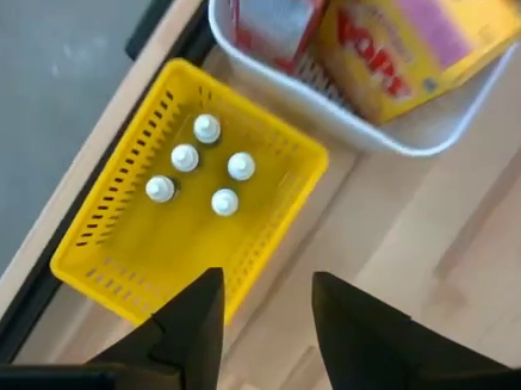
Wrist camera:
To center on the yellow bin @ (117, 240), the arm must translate left.
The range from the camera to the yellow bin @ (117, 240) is 0.29 meters.
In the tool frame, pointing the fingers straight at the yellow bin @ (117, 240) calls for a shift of 0.10 meters to the left and 0.06 meters down.
